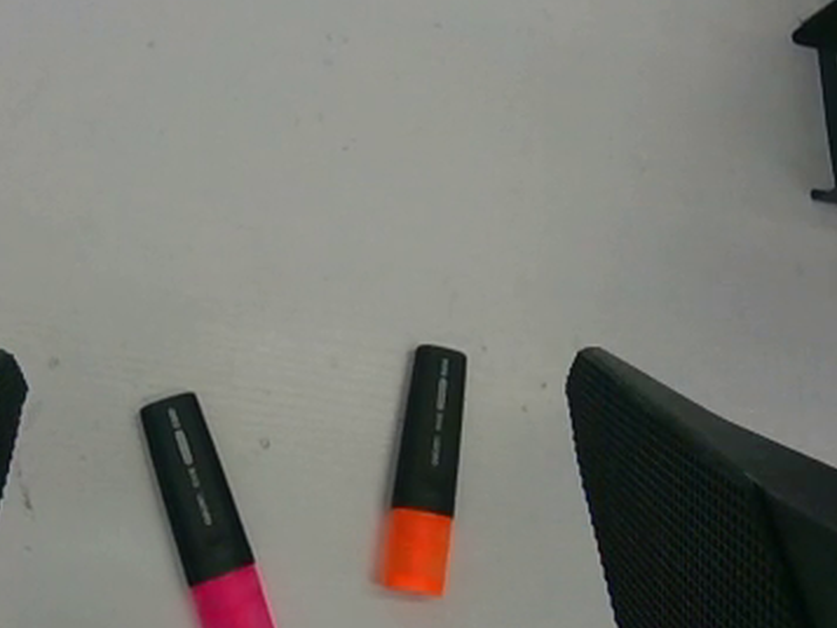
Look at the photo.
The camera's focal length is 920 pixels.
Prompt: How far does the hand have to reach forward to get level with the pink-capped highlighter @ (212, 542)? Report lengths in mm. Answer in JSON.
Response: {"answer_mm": 76}

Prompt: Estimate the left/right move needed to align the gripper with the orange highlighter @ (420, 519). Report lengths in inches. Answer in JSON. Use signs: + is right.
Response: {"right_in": 1.8}

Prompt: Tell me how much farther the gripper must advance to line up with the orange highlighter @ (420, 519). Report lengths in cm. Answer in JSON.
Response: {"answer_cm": 9.3}

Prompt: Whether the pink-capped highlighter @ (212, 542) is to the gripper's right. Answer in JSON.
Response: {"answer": false}

